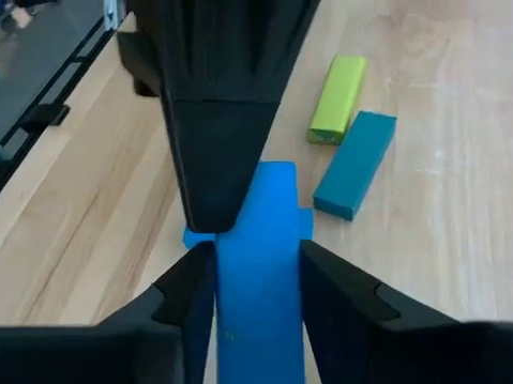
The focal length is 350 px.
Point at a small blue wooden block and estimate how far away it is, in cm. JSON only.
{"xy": [346, 180], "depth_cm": 20.1}
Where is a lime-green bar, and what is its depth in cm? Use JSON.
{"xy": [337, 97], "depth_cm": 24.1}
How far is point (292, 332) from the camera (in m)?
0.10
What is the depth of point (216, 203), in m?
0.09
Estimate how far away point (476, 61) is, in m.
0.24
